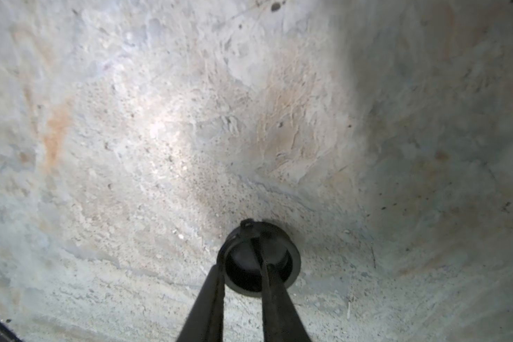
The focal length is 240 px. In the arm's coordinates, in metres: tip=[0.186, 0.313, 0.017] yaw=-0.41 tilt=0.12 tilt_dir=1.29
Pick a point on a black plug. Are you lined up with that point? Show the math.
Black plug: pixel (259, 256)
Going straight down, the gripper lands at: (239, 260)
Error right in the image ≈ 0.008 m
Error up in the image ≈ 0.004 m
Image right, in the arm's axes = (cos(yaw), sin(yaw)) = (cos(-0.41), sin(-0.41)) = (0.917, -0.399)
Image up, in the arm's axes = (-sin(yaw), cos(yaw)) = (0.399, 0.917)
Move = error right · image right + error up · image up = 0.008 · (0.917, -0.399) + 0.004 · (0.399, 0.917) = (0.009, 0.000) m
New position = tip + move = (0.186, 0.313) + (0.009, 0.000) = (0.195, 0.313) m
Distance to move = √(0.009² + 0.000²) = 0.009 m
Lined up (within 0.02 m)? 0.009 < 0.02, so yes
